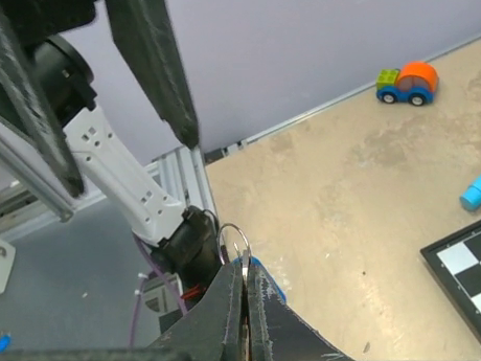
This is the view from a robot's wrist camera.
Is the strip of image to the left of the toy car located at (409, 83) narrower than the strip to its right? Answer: No
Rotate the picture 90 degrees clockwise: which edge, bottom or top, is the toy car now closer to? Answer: Bottom
